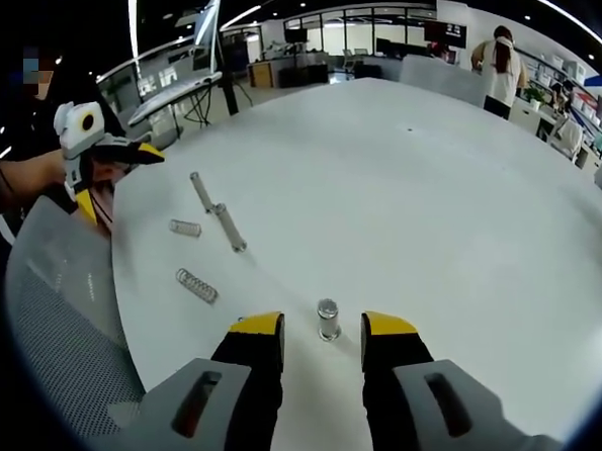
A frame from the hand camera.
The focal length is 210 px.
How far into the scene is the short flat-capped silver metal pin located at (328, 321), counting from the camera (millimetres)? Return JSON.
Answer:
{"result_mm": 117}
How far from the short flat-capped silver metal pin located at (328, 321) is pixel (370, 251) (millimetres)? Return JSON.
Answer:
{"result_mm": 103}
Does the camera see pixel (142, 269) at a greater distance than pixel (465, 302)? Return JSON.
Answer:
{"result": true}
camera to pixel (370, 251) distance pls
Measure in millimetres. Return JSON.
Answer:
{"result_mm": 200}
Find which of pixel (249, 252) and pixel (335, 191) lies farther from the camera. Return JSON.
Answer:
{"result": "pixel (335, 191)"}
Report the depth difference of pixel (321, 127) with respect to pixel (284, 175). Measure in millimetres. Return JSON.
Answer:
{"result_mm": 121}
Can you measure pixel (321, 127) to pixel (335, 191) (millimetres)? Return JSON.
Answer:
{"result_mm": 232}
